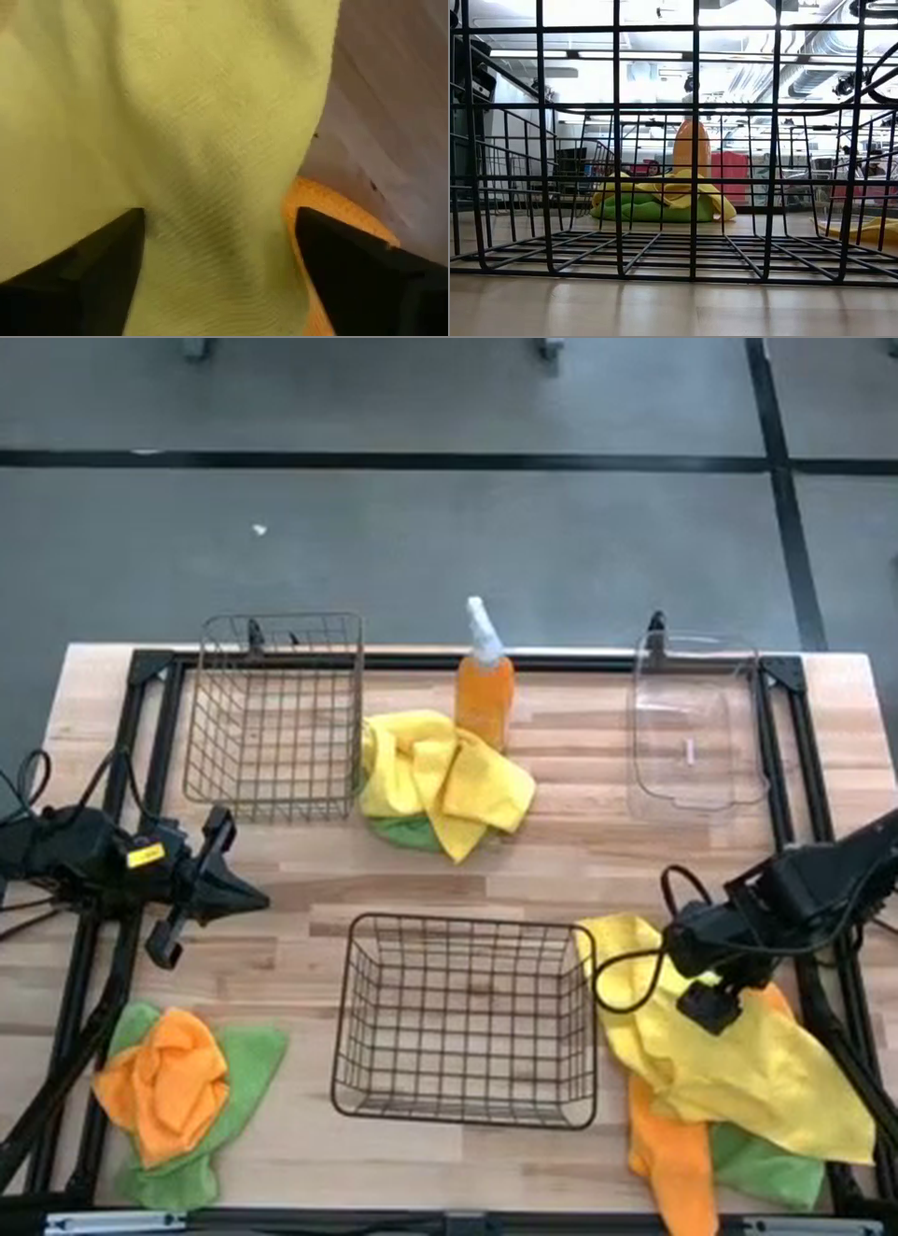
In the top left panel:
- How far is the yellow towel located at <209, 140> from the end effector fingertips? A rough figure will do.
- roughly 3 cm
